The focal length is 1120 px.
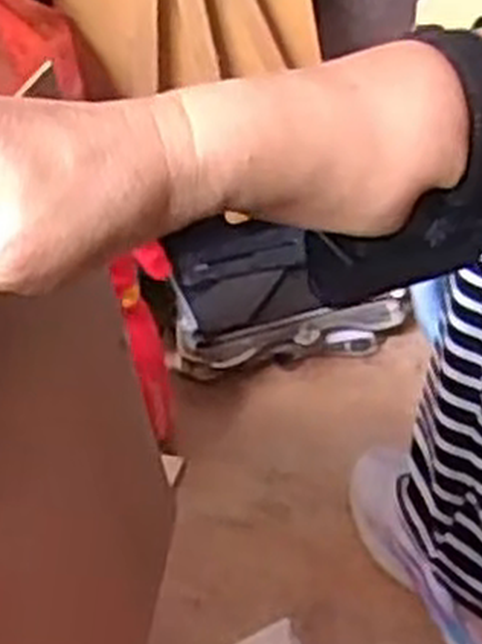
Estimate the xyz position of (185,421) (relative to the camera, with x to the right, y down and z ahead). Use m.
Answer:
(-0.051, 0.092, 1.055)

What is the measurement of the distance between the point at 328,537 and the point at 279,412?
15.1 cm

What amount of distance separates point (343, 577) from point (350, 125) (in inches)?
25.24

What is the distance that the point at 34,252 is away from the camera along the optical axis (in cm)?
33.1

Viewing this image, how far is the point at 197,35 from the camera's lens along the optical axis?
1.100 metres

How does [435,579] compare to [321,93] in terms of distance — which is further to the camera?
[435,579]

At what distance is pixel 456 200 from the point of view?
38.7 cm

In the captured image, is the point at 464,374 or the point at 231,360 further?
the point at 231,360

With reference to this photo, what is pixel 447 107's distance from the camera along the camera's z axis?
36.8 cm

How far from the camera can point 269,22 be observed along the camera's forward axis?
3.784ft

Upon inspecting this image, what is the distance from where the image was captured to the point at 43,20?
3.265ft

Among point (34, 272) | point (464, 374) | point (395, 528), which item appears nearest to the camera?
point (34, 272)

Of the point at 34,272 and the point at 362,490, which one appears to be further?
the point at 362,490

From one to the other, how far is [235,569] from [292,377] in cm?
22.4

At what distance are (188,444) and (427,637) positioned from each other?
0.890 ft

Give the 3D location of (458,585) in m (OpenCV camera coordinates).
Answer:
(0.157, 0.188, 0.821)

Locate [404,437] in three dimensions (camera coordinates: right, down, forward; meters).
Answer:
(0.154, 0.107, 1.061)

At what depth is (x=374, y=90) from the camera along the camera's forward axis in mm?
368

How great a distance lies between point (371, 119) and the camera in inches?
14.39

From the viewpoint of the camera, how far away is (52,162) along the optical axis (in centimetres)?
33.0

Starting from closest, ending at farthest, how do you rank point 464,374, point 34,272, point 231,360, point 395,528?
point 34,272
point 464,374
point 395,528
point 231,360

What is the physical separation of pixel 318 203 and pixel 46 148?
9.4 centimetres

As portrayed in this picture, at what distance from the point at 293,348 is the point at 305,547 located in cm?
21.3
